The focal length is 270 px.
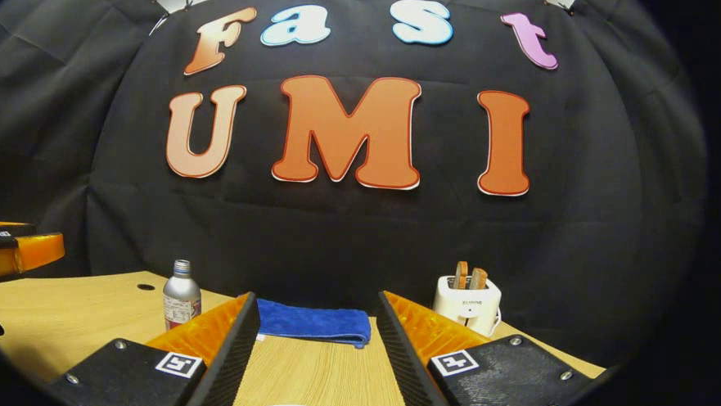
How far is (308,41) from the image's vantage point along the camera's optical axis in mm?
662

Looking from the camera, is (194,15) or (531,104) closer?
(531,104)

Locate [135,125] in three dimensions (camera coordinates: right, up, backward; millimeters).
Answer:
(-845, 324, -678)

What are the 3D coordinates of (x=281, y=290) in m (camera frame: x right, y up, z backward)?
(-0.204, -0.271, -0.648)

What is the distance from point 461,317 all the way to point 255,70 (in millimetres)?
887

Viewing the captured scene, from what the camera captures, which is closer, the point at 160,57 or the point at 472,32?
the point at 472,32

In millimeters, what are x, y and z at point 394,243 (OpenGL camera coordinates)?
(83, -111, -626)

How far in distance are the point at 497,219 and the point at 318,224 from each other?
0.45 meters

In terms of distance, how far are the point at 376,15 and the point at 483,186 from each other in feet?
2.23

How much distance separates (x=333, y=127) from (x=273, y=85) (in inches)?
9.58

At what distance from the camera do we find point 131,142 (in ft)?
2.20

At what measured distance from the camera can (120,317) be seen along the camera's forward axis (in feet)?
1.11

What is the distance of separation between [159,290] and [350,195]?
2.097ft

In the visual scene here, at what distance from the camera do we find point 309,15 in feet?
2.20

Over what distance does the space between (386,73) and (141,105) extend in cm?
93.0

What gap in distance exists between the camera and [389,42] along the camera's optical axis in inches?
24.95

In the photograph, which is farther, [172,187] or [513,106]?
[172,187]

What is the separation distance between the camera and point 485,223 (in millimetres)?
598

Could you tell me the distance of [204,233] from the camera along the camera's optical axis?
2.141ft

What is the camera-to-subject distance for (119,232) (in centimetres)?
64.4

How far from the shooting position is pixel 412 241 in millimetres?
622
